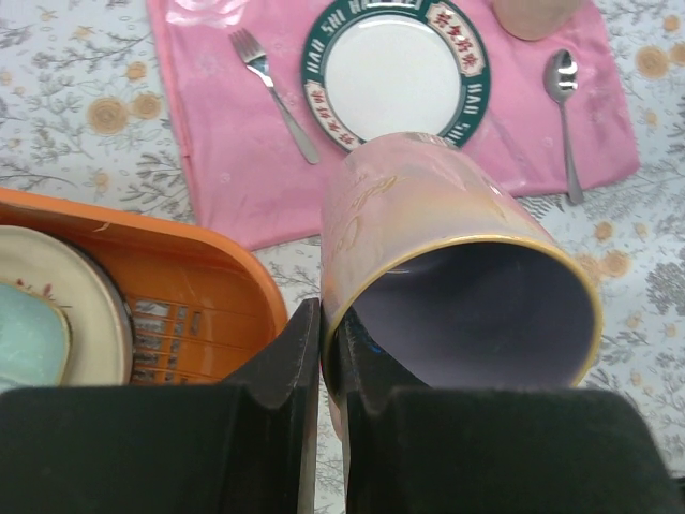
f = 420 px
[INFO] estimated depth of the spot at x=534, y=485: 29 millimetres
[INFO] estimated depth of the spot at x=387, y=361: 92 millimetres
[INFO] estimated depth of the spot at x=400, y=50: 451 millimetres
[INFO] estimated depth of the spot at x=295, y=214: 428 millimetres
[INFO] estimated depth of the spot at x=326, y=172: 438 millimetres
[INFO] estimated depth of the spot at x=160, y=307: 398 millimetres
